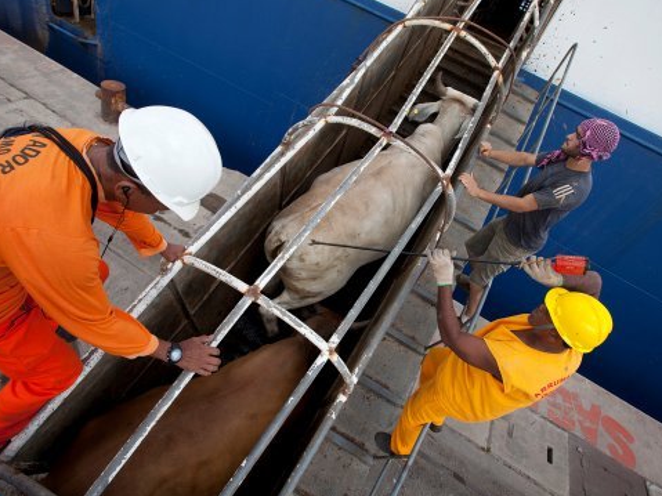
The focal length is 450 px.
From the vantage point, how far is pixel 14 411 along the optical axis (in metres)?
2.19

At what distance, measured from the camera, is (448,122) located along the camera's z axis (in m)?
4.31

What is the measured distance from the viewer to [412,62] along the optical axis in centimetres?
538

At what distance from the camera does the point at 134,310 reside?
6.82 ft

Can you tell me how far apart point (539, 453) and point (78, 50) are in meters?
9.90

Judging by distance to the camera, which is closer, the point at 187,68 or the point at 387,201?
the point at 387,201

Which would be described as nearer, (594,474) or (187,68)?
(594,474)

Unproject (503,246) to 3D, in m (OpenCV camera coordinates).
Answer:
(1.53, -0.01, 3.96)

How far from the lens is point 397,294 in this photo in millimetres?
2645

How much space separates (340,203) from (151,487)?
1953mm

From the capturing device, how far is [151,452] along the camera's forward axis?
2.09 metres

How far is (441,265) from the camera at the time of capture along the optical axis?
8.68 ft

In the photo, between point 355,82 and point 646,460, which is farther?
point 646,460

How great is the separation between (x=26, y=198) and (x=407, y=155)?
2.69 m

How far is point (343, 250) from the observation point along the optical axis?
118 inches

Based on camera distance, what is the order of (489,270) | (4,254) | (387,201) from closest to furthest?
(4,254)
(387,201)
(489,270)

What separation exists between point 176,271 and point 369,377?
4.80ft

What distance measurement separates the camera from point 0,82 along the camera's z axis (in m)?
5.83

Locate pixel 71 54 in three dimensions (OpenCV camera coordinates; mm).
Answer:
(-4986, -3717, 8543)

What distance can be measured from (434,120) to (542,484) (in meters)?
3.85

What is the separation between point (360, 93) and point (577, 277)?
2.27 meters

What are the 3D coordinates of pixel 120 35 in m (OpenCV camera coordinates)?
(-3.71, -3.76, 7.86)

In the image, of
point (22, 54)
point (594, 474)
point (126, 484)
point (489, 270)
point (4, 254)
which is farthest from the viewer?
point (22, 54)
